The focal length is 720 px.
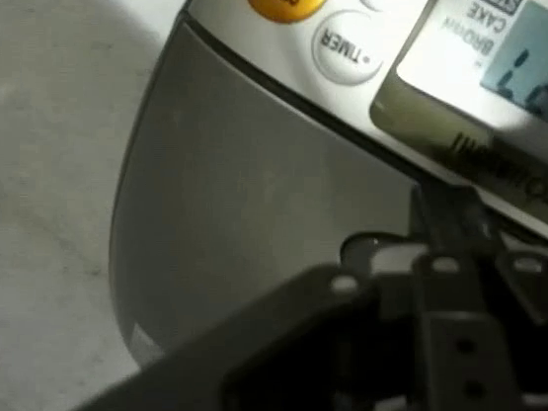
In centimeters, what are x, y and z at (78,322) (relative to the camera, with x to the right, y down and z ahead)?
(-19.4, 11.6, 74.3)

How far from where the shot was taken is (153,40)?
476 millimetres

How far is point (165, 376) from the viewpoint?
100mm

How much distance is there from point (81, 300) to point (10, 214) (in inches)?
4.36

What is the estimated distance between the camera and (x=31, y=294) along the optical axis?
727mm

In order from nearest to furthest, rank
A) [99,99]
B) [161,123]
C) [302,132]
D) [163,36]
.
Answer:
[302,132] < [161,123] < [163,36] < [99,99]

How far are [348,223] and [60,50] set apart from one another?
1.292ft

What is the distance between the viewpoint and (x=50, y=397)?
716 mm

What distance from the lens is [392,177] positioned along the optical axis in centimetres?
18.5

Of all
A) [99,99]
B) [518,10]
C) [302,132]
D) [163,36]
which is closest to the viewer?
[518,10]

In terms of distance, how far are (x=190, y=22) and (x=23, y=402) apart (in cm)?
58.9

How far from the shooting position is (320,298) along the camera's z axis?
0.12 meters

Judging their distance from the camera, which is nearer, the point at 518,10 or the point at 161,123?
the point at 518,10

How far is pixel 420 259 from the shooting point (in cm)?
13.0

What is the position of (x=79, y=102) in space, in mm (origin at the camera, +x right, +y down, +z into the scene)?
(-151, -81, 567)

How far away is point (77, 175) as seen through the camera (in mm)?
651

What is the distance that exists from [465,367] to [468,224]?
56 mm

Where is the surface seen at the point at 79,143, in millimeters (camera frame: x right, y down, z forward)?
(-162, -52, 611)

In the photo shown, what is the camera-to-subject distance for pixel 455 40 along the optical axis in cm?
17.1

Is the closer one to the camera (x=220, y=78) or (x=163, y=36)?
(x=220, y=78)

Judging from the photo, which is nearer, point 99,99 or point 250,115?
point 250,115

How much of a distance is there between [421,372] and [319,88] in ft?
0.34

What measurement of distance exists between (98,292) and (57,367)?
8.0 centimetres
